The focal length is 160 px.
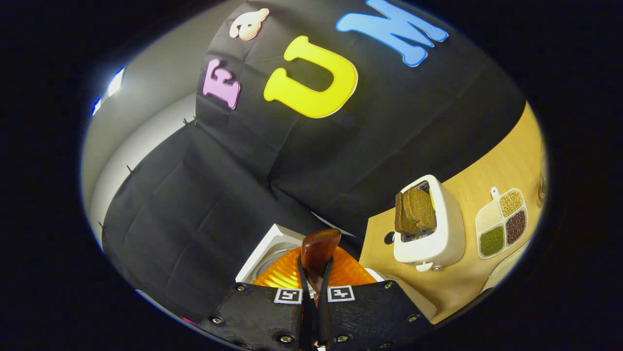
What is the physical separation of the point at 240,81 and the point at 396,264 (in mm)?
1020

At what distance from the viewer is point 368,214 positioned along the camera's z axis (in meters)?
0.69

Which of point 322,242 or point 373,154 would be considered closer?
point 322,242

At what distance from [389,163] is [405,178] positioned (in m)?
0.10

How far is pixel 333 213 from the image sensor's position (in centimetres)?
76.6

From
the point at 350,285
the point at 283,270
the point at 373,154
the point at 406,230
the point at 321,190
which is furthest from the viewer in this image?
the point at 321,190

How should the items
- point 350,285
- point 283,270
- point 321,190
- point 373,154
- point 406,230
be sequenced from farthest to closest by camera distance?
1. point 321,190
2. point 373,154
3. point 406,230
4. point 283,270
5. point 350,285

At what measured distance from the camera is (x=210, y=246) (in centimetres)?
69.4

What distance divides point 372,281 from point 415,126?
503mm

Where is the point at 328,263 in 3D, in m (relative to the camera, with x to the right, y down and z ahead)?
(0.011, 0.073, 0.102)

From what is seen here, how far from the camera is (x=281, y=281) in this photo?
0.260ft

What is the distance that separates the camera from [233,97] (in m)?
0.59

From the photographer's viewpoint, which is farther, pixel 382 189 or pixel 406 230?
pixel 382 189

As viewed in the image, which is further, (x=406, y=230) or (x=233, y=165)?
(x=233, y=165)

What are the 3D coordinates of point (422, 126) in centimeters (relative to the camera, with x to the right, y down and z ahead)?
(34.8, -18.6, 38.4)

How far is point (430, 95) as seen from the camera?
303 millimetres

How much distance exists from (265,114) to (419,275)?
85.5 centimetres

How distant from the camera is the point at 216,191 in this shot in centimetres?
86.3

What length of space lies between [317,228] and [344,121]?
613 mm

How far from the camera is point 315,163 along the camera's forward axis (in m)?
0.66

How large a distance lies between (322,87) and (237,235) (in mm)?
943

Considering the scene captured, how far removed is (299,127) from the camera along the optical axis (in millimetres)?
580

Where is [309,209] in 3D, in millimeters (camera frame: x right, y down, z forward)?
(-18, 195, 841)
